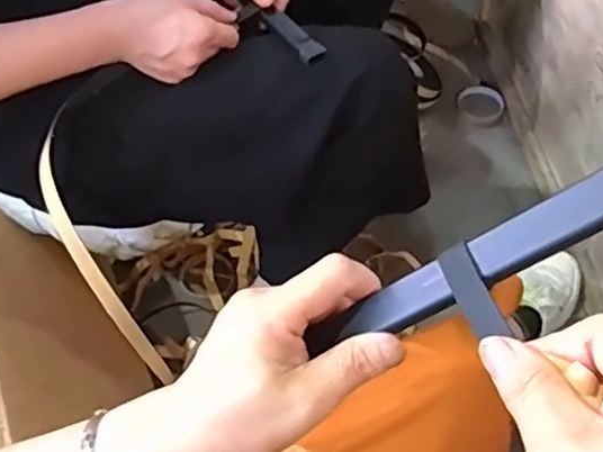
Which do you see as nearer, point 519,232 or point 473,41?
point 519,232

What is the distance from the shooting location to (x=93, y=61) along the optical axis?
0.604 m

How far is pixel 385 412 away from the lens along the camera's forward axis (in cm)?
51.1

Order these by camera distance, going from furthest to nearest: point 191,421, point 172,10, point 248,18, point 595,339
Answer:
point 248,18 > point 172,10 > point 191,421 > point 595,339

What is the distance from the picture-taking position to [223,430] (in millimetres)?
296

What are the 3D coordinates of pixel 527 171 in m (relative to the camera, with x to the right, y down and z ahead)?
(0.370, -0.089, 1.098)

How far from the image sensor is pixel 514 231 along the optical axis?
275 millimetres

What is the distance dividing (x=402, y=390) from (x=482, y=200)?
0.672 metres

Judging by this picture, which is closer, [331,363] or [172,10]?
[331,363]

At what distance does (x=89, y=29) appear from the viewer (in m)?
0.580

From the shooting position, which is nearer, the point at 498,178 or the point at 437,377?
the point at 437,377

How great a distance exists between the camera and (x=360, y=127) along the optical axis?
0.655 metres

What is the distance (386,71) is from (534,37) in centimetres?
54.5

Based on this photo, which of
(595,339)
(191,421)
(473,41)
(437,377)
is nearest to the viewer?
(595,339)

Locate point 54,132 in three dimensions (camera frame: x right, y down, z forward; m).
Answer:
(-0.228, -0.087, 0.638)

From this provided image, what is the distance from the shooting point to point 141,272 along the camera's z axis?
40.24 inches

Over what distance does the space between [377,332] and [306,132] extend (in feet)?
1.228

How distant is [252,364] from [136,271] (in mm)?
763

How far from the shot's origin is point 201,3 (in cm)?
62.0

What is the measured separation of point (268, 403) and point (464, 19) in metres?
1.231

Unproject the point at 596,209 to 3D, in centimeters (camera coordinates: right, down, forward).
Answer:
(11.3, -0.6, 25.6)

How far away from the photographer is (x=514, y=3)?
1116mm

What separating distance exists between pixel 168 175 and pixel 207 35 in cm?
15.6
